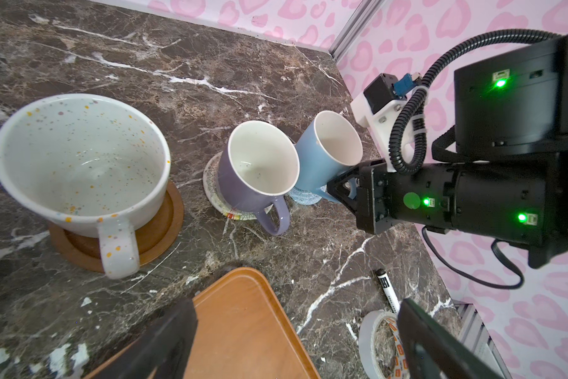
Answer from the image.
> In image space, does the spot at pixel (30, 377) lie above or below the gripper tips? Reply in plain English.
In the photo, the spot at pixel (30, 377) is below the gripper tips.
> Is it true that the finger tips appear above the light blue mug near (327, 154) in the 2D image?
No.
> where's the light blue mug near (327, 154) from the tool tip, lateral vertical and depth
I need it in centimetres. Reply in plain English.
It needs 4.3 cm right, 0.6 cm up and 19.1 cm forward.
